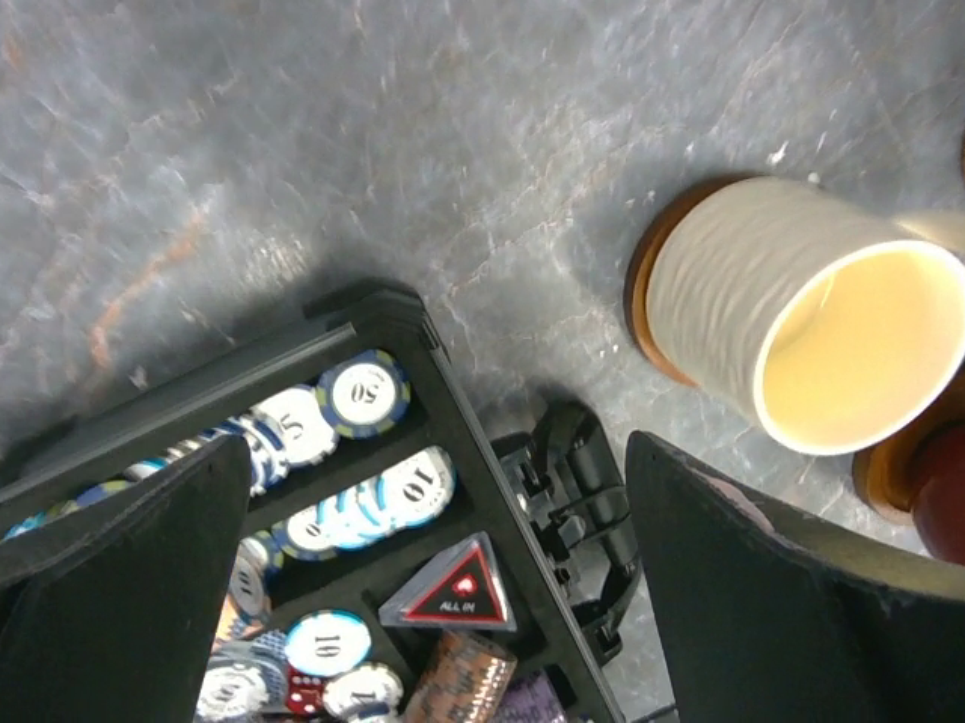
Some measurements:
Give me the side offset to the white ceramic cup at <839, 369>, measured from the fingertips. right: 180mm
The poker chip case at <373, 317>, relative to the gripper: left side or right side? left
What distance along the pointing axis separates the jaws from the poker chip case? 93mm
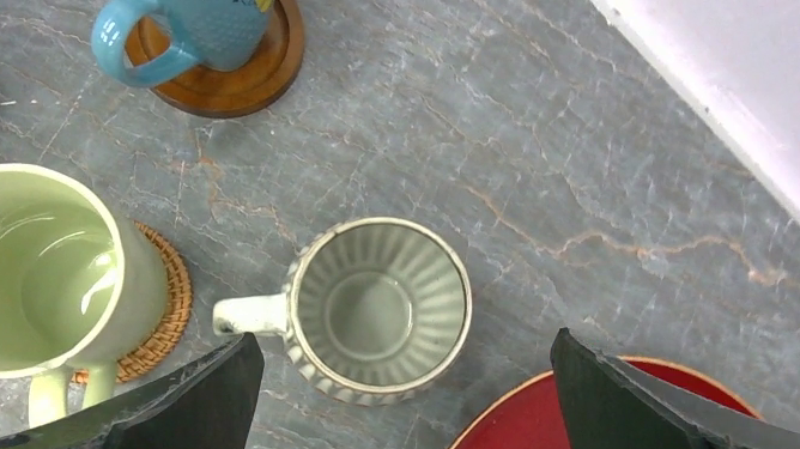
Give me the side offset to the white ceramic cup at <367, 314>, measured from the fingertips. left: 26mm
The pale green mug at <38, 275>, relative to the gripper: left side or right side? left
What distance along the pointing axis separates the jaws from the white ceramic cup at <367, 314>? 110mm
